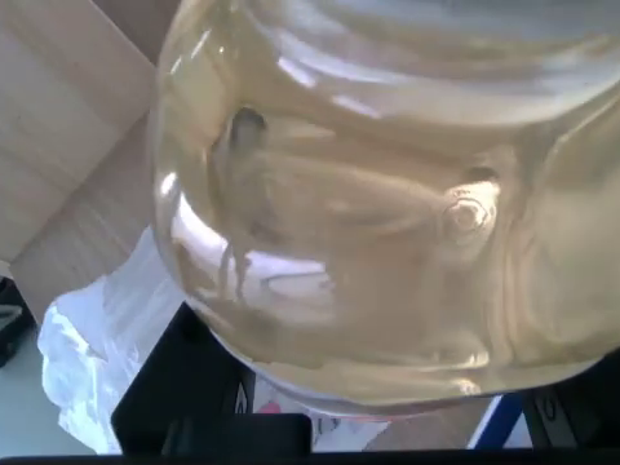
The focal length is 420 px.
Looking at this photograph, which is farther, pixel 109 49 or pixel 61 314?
pixel 109 49

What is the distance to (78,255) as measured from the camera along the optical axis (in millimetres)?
538

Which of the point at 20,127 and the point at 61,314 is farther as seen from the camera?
the point at 20,127

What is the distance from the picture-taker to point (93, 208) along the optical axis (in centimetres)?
57.6

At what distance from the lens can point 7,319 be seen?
1.553m

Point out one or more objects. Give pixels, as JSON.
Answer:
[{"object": "bottle", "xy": [441, 194]}]

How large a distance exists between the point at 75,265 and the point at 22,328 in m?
1.361

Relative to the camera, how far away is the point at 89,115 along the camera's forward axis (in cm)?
56.4

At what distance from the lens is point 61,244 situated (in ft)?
1.850

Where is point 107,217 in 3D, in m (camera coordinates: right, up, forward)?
(-0.256, 0.019, 0.551)

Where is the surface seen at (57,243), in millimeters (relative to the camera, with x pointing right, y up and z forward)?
(-330, -14, 570)

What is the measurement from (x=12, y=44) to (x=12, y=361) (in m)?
1.501

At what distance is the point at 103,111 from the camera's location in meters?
0.571

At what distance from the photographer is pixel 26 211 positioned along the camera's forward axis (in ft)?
1.869

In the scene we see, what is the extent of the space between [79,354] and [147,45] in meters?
0.428

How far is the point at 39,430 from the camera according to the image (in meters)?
1.353

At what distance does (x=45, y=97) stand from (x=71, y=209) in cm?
15.0
